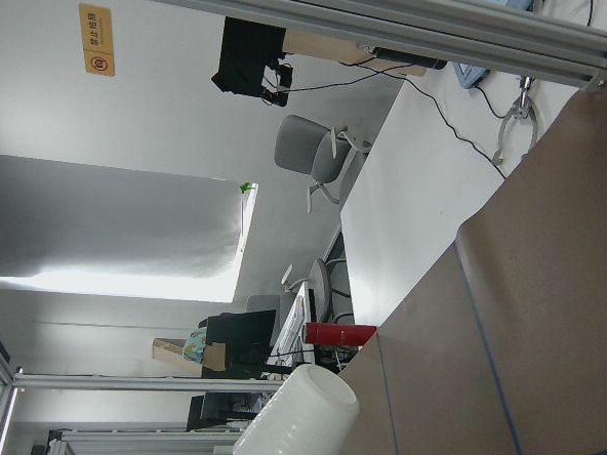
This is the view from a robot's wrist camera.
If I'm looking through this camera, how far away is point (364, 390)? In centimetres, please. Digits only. 122.8
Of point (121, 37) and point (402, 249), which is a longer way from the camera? point (121, 37)
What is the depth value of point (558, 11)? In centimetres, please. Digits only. 81.1
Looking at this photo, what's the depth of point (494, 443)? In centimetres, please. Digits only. 71.5
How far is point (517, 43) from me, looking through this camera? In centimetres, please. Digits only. 51.6
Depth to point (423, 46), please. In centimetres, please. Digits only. 51.3
